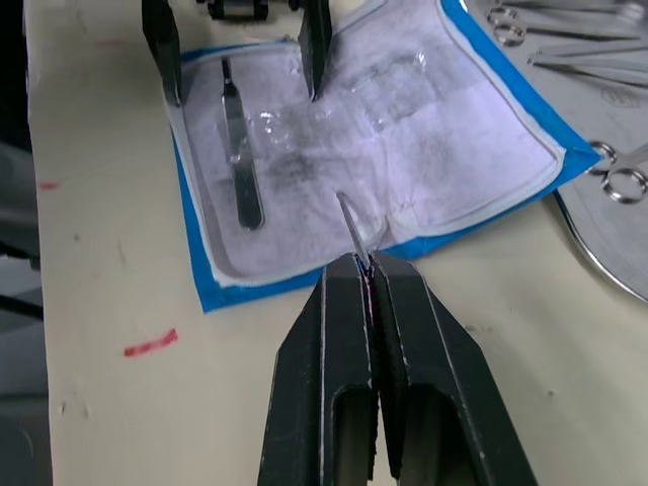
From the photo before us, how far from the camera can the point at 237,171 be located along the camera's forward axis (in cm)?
18.8

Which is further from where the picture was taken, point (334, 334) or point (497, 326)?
point (497, 326)

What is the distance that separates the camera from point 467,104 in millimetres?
190

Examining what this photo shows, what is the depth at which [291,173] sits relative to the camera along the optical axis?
0.621 feet

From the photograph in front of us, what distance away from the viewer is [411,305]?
0.07m

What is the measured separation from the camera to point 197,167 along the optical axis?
0.622 feet

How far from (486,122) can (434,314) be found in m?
0.14

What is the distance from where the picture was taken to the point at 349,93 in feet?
0.71

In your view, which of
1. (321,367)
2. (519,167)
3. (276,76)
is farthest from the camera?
(276,76)

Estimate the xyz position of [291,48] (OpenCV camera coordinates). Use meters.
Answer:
(-0.020, -0.119, 0.243)

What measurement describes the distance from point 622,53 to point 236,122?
0.33m

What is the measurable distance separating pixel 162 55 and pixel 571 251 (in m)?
0.24

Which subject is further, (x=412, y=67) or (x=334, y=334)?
(x=412, y=67)

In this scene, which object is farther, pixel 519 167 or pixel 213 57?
pixel 213 57

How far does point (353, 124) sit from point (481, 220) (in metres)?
0.08

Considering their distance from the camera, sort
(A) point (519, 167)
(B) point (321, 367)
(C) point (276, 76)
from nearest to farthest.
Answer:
(B) point (321, 367)
(A) point (519, 167)
(C) point (276, 76)

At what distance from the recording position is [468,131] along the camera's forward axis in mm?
185

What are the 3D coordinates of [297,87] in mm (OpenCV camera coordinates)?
(-15, -87, 225)

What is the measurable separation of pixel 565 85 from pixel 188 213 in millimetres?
287

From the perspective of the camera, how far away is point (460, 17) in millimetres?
209

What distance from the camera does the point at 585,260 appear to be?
20.7 centimetres

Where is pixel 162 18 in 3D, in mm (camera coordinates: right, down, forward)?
(-84, -116, 204)

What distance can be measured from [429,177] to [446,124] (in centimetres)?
3.0
